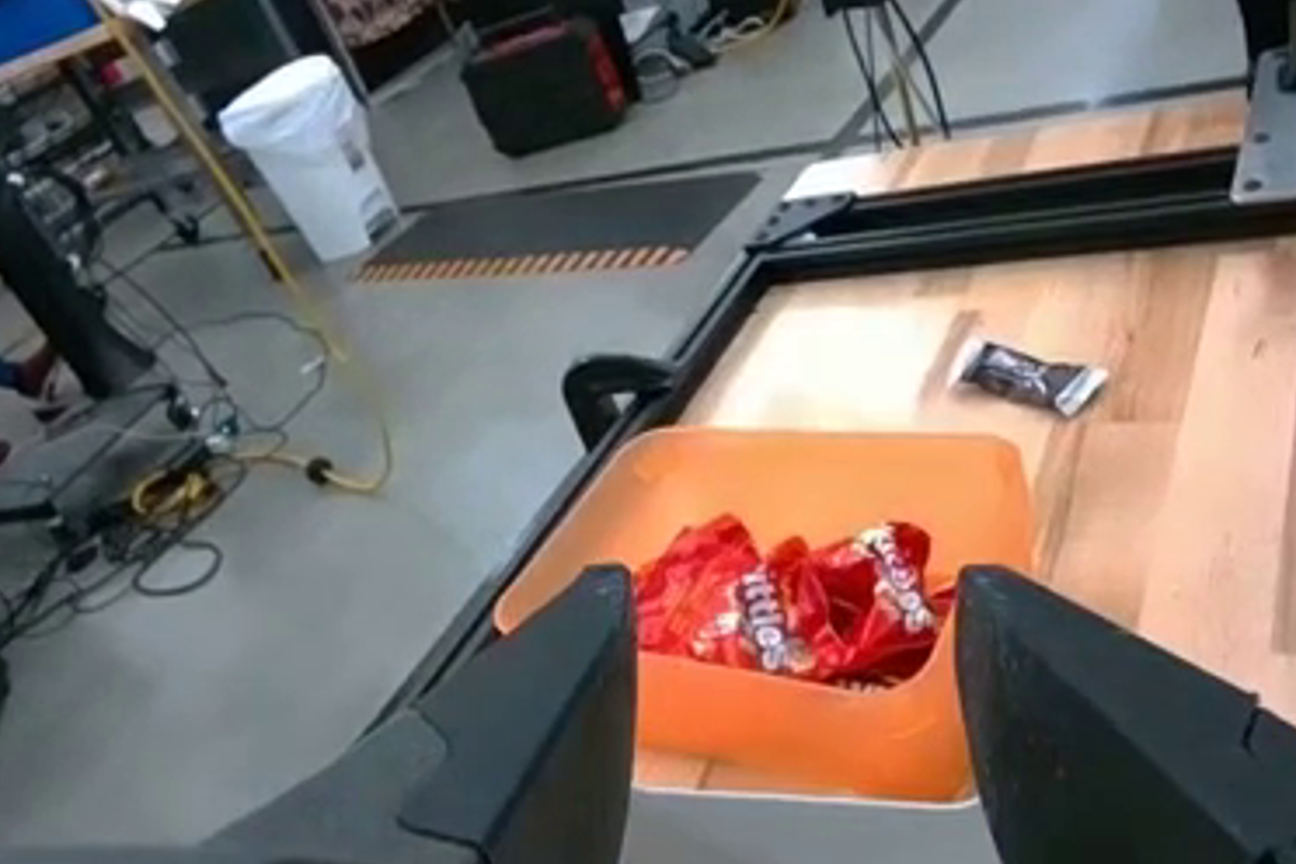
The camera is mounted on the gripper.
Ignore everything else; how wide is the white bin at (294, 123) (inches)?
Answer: 14.9in.
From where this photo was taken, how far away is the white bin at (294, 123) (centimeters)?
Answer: 382.6cm.
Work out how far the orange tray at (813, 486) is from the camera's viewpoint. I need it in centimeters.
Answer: 47.7cm.
